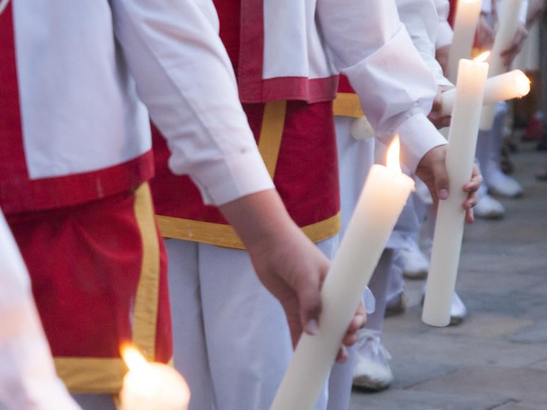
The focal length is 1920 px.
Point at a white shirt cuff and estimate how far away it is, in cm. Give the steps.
Position in the image: (232, 178)
Edges: (198, 186), (267, 170)
Size in the image = √((267 − 198)² + (186 − 170)²) = 71 px
True size ≈ 7.6 cm
Depth = focal length × true size ÷ size in the image = 1920 × 7.6 ÷ 71 = 205.5 cm
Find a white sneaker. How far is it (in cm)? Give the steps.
Position in the image: (371, 362)
Edges: (367, 328), (374, 391)
Size in the image = √((374 − 367)² + (391 − 328)²) = 63 px
True size ≈ 11.7 cm
Depth = focal length × true size ÷ size in the image = 1920 × 11.7 ÷ 63 = 356.6 cm
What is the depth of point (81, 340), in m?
2.058
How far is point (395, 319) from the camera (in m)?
4.209
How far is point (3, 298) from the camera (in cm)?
160.6
